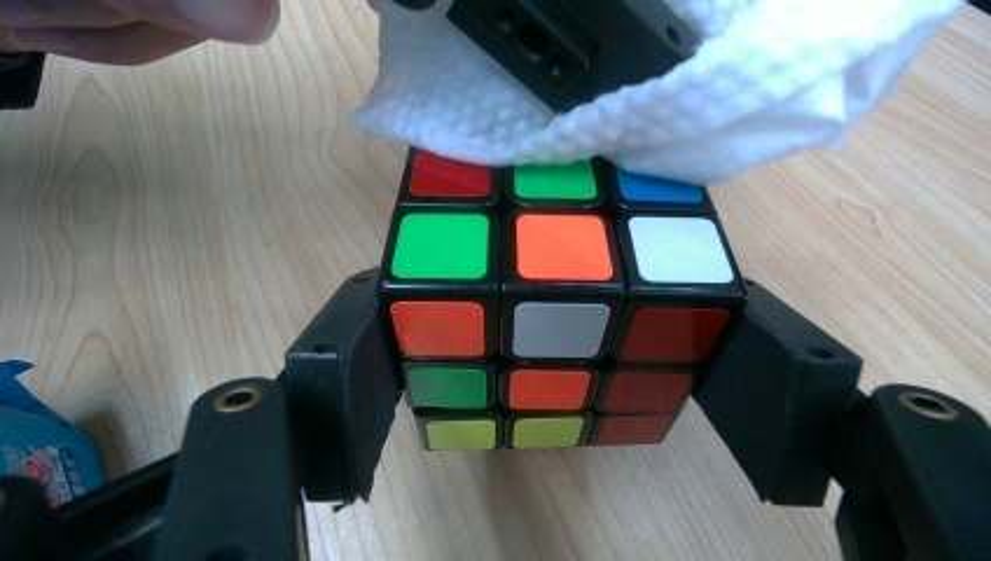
width check, the cube vs 5 in: is it wider
1. Yes
2. No
2.
